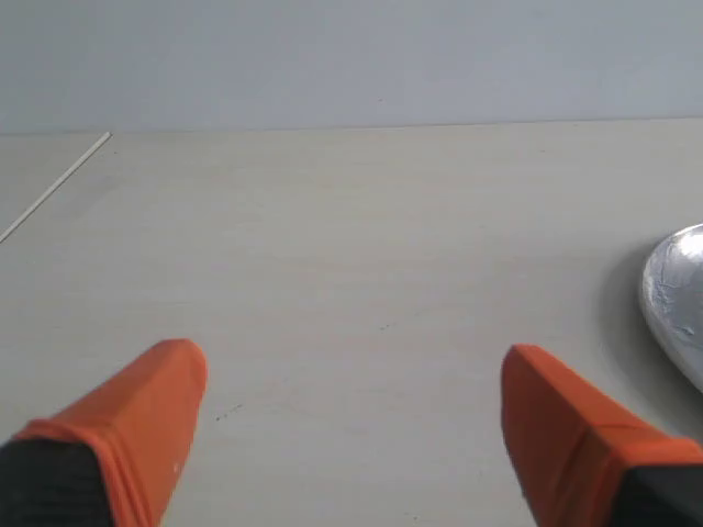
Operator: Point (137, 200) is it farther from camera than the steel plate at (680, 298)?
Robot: Yes
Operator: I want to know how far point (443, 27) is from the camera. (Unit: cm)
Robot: About 59.2 cm
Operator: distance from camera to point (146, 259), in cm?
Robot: About 44.8 cm
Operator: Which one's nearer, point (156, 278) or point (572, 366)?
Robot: Point (572, 366)
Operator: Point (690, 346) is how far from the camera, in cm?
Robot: About 33.1 cm
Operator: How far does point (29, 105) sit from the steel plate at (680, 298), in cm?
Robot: About 70.5 cm
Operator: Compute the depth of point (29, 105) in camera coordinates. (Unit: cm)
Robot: About 66.0 cm
